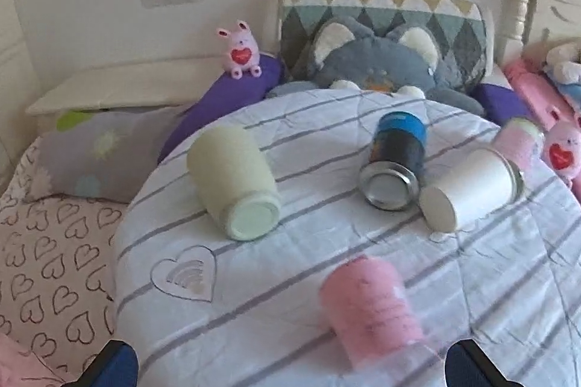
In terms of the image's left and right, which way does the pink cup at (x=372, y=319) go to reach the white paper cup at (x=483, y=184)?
right
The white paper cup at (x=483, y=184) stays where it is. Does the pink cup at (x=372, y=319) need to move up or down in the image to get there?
up
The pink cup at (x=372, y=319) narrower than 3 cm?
no
